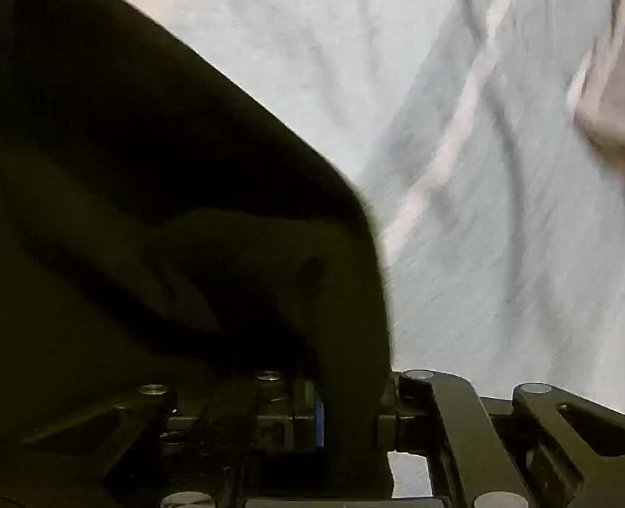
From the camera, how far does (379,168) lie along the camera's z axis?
1.185ft

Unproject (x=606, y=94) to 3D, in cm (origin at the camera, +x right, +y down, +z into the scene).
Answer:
(30.2, -16.2, 46.7)

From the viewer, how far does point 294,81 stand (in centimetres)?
35.4

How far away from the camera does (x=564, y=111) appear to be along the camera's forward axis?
44.1 centimetres

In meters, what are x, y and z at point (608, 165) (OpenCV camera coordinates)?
(0.286, -0.083, 0.452)

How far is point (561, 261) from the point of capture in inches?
15.98

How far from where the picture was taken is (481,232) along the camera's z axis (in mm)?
380

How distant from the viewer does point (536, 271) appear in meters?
0.393

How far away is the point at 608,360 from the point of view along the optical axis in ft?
1.337

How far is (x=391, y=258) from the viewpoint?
1.142ft

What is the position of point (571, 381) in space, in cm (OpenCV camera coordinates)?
(20.9, 10.7, 38.6)

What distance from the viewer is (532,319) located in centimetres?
38.4
